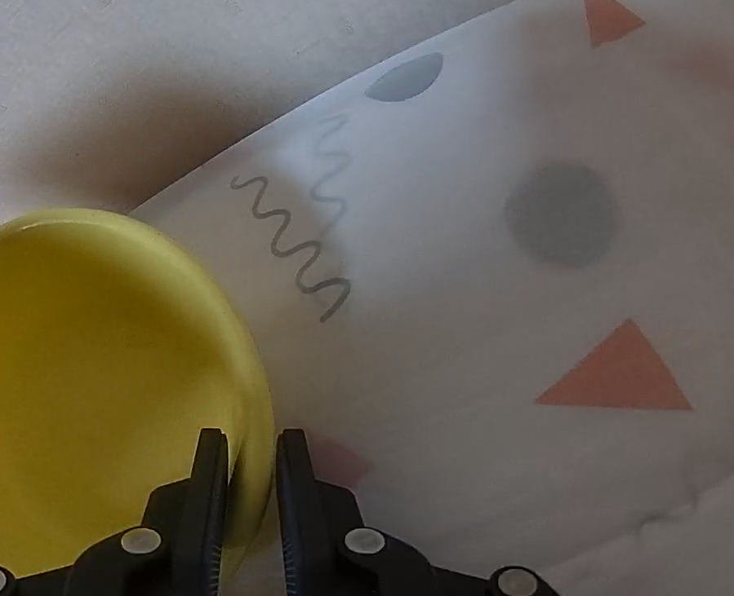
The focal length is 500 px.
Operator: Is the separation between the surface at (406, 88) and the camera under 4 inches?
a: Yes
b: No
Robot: b
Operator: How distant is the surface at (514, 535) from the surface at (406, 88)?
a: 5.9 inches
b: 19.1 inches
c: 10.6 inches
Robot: a
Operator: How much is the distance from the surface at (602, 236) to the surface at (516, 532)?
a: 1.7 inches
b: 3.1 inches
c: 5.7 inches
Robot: b
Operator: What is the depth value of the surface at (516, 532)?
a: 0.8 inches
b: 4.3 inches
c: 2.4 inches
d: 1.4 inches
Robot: b
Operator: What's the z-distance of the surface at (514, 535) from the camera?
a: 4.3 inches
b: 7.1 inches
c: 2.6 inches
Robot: a
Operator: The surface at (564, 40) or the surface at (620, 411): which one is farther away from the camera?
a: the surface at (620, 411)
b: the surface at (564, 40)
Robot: b
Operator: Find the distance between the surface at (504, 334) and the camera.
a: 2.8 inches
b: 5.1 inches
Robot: b
